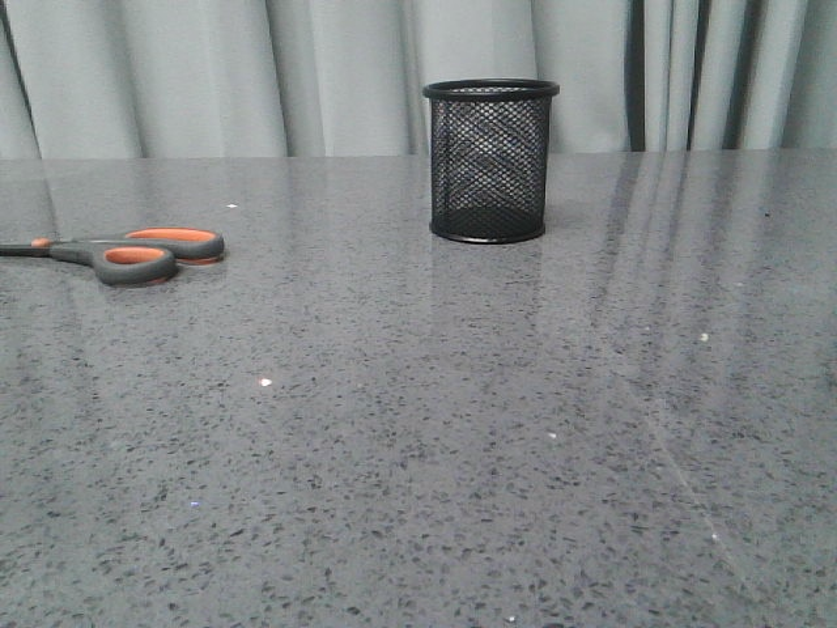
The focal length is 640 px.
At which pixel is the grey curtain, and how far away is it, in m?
(162, 77), 0.715 m
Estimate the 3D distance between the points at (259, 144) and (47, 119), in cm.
22.3
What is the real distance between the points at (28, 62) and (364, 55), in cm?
34.9
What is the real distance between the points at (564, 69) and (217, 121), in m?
0.394
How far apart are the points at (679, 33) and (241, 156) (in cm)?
48.4
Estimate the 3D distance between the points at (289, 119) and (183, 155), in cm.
12.8
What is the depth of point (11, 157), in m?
0.708
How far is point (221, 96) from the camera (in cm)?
68.1
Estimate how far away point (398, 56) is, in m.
0.684
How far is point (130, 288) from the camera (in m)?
0.361
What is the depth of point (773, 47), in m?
0.682
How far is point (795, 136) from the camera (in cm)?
76.9
